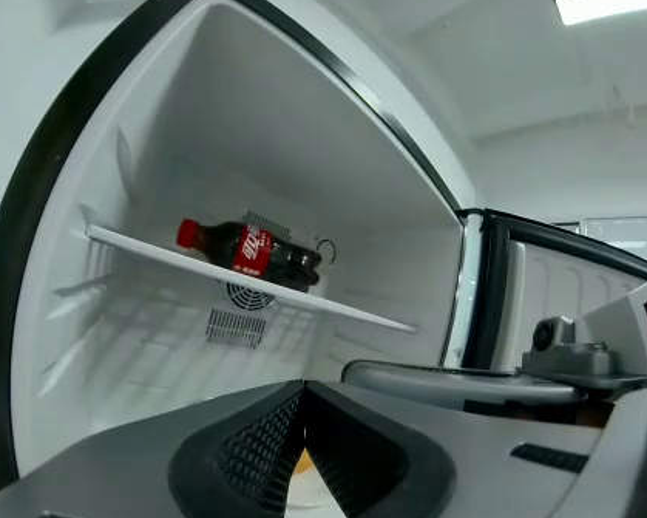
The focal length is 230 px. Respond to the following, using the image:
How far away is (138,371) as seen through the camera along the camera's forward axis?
0.222 m

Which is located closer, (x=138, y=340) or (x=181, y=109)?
(x=181, y=109)

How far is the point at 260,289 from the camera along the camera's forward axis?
15.5 centimetres

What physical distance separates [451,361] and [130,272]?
1.334ft

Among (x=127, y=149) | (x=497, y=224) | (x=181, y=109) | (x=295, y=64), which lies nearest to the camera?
(x=127, y=149)

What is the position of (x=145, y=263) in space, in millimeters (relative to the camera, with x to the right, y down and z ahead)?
(-212, 5, 235)

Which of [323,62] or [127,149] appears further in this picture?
[323,62]

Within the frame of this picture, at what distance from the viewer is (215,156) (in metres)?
0.263

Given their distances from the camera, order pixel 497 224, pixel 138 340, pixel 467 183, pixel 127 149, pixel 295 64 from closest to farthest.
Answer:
pixel 127 149 → pixel 295 64 → pixel 138 340 → pixel 497 224 → pixel 467 183

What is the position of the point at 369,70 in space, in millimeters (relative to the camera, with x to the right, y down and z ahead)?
(246, -941, 986)

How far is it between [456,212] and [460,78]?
2.542 m

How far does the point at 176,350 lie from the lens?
0.848 feet

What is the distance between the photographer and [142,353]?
229 mm

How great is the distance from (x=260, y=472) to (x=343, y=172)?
0.882ft

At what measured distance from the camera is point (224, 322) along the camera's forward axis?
303 millimetres

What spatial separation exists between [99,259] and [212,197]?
183mm

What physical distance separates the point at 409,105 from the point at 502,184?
1666mm

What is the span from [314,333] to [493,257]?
1.004 ft

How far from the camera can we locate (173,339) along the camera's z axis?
0.842 feet

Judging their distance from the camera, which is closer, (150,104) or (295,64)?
(150,104)

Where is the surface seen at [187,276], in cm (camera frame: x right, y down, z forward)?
(-17.4, 2.1, 26.9)

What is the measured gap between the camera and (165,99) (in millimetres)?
126

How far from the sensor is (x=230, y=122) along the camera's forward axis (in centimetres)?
20.4
